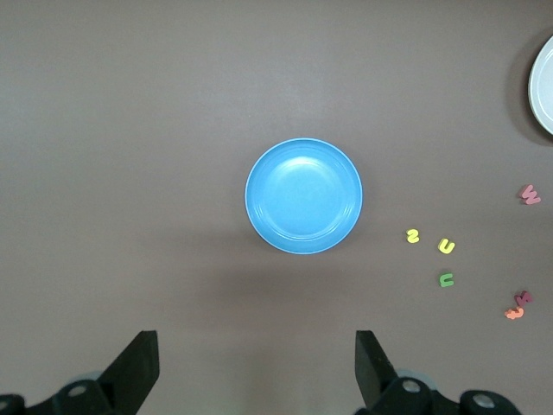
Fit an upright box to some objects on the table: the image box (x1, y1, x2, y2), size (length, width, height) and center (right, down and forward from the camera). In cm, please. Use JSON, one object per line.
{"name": "blue plate", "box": [245, 138, 362, 254], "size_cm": [19.4, 19.3, 2.1], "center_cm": [4.6, -1.8, 58.0]}

